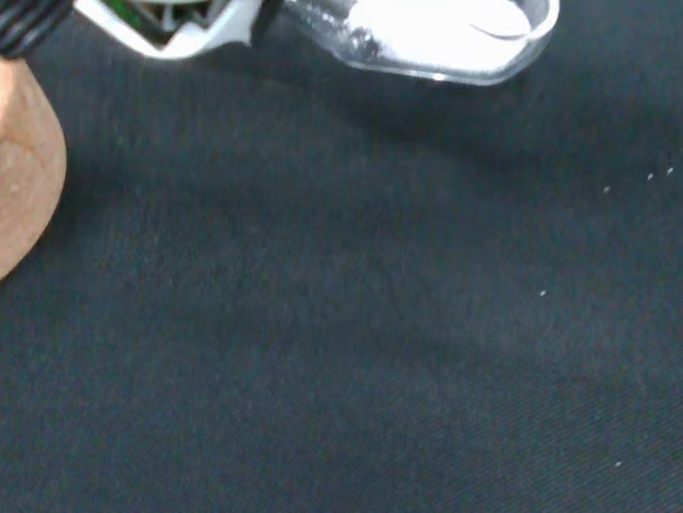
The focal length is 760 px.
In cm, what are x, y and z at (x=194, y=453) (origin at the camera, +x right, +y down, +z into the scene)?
(-2.8, 3.7, 14.5)

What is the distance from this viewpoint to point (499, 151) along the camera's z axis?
17.7 centimetres

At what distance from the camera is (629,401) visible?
0.483 feet

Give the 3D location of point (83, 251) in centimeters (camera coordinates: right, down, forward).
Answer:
(-5.6, -0.1, 16.8)

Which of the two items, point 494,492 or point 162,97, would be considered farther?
point 162,97

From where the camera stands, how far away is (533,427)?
0.145 metres

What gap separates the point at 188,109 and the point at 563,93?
0.090 metres

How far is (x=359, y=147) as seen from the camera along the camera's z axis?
179 mm

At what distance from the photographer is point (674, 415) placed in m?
0.146

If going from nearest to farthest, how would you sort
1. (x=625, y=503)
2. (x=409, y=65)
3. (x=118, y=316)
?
(x=625, y=503) → (x=118, y=316) → (x=409, y=65)

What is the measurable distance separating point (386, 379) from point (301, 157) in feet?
0.190

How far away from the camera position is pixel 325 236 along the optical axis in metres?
0.168

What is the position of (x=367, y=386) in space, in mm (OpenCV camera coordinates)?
(5, 26, 150)

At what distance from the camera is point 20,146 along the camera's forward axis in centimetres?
15.7

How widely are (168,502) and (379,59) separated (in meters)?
0.112

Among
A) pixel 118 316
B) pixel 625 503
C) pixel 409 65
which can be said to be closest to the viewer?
pixel 625 503

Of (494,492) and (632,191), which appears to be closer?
(494,492)

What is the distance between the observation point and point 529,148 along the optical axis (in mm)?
177

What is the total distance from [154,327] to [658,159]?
0.384ft

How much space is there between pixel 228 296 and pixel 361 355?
31 millimetres

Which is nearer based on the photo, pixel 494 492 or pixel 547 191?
pixel 494 492

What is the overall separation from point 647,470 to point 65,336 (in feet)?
0.380

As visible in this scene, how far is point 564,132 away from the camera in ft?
0.588
